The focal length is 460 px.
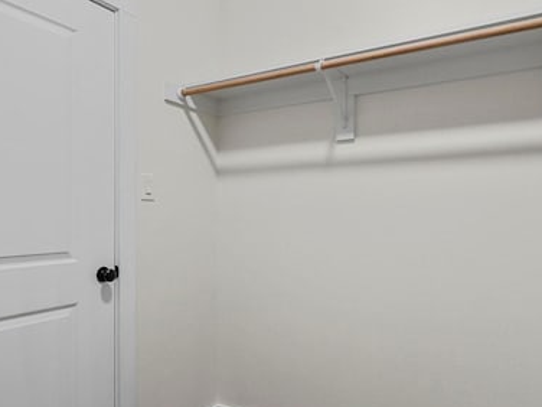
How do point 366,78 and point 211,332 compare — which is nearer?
point 366,78

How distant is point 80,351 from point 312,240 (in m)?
1.05

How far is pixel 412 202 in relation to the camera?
185cm

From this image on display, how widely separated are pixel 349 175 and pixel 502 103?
2.06 feet

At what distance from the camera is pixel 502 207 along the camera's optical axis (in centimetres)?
169

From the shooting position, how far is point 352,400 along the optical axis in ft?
6.50

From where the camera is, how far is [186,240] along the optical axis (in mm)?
2150

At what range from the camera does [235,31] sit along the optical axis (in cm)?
233

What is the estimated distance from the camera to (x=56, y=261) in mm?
1582

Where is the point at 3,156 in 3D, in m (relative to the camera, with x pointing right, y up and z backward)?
(-0.84, 0.15, -1.42)

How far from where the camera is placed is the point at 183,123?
2.13m

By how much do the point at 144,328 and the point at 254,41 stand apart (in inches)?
56.8

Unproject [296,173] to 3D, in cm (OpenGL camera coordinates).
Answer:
(11, 14, -212)

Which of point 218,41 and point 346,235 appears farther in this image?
point 218,41

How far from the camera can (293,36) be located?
2.16m

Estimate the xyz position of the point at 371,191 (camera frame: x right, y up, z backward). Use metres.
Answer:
(0.42, 0.05, -1.94)

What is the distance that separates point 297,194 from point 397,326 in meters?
0.71

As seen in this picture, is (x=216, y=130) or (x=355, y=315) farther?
(x=216, y=130)

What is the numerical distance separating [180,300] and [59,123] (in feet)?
3.13

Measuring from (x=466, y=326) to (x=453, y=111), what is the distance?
2.67 feet

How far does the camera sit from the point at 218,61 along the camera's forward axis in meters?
2.37
